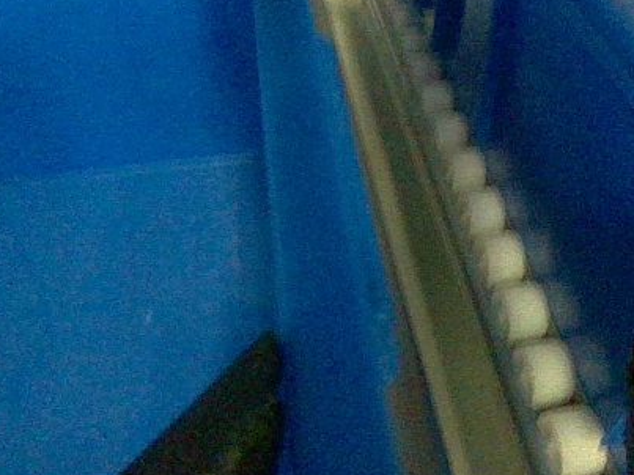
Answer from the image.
farther from camera: the spot at x=40, y=304 than the spot at x=296, y=315?
Answer: Yes
How far is the spot at x=340, y=379 from me, looking through this camera?
Answer: Its depth is about 0.086m.
Distance of the spot at x=450, y=35 from camera < 0.2m?
Answer: No
Based on this photo, what's the distance between the spot at x=340, y=379 and the spot at x=450, y=35?
Answer: I'd say 0.372m.
Which is at less depth: the spot at x=626, y=25 or the spot at x=423, y=159?
Answer: I'd say the spot at x=626, y=25.
